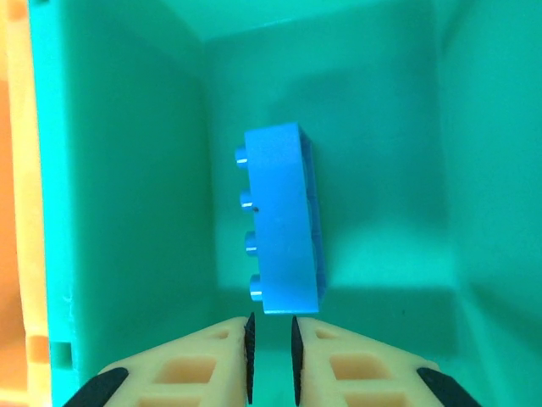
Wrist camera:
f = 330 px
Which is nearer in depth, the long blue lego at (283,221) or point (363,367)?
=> point (363,367)
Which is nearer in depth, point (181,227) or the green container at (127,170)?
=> the green container at (127,170)
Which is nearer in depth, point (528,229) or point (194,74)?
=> point (528,229)
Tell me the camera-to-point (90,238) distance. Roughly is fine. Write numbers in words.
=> eight centimetres
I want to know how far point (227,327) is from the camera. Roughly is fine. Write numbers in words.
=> eight centimetres
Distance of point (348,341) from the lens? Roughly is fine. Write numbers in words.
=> seven centimetres
